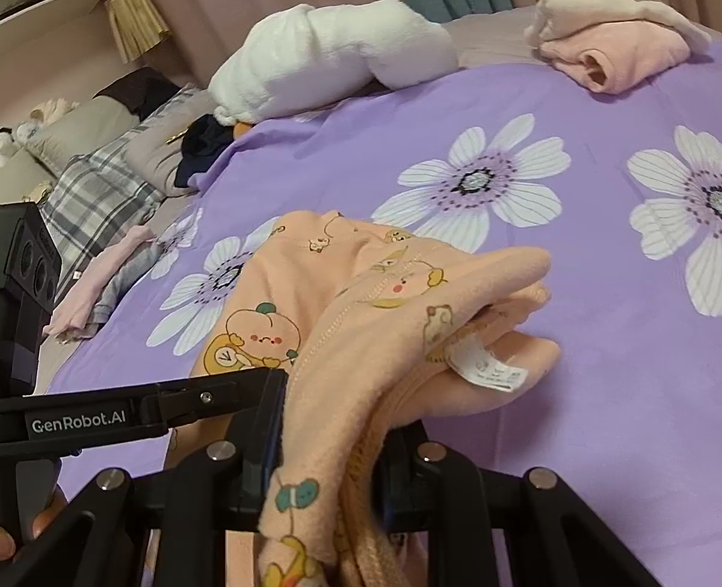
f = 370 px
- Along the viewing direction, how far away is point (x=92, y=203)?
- 78.9 cm.
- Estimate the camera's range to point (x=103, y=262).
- 59.8 cm.
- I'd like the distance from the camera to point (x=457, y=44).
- 71.3 cm.
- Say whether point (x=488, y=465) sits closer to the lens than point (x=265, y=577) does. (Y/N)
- N.
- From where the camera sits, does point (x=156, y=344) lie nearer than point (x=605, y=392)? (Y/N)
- N.
